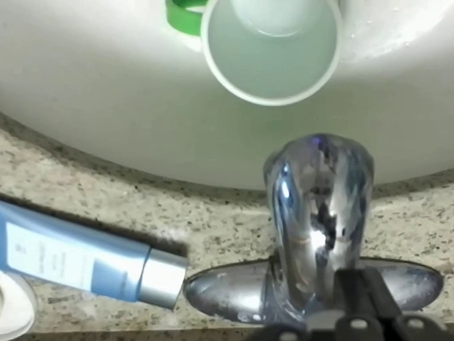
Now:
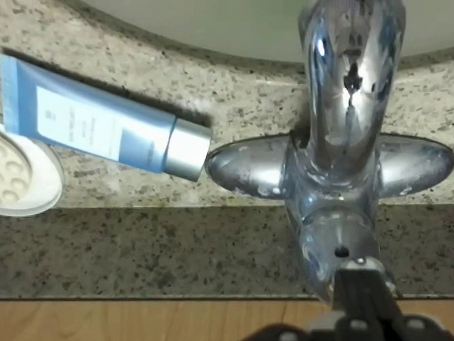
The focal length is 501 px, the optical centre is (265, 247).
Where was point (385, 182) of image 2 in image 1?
hidden
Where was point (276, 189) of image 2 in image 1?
[256, 316]
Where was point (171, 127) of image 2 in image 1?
[145, 257]
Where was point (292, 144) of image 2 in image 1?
[271, 270]
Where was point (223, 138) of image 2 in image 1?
[201, 264]
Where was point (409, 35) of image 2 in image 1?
[385, 163]
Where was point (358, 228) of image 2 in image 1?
out of view
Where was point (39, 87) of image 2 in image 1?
[9, 223]
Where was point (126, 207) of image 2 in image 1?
[102, 331]
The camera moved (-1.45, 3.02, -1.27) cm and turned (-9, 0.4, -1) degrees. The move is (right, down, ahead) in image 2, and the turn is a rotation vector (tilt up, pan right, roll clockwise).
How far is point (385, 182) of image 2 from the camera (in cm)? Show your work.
In image 1: hidden, so can't triangulate
Estimated depth ≈ 31.7 cm
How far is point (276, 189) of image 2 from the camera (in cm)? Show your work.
In image 1: (256, 316)
Lens distortion: small
Without the rotation = (256, 316) rotated by (9, -0.4, 1) degrees = (252, 237)
Parallax in y = 237 − 189 = 48 px
Pixels from centre = 237 − 247 = -10 px
Depth = (focal length × move down − pixels from centre × move ahead) / parallax = (501 × 3.02 − (-10) × (-1.27)) / 48 = (1513.02 − 12.7) / 48 = 1500.32 / 48 = 31.3 cm
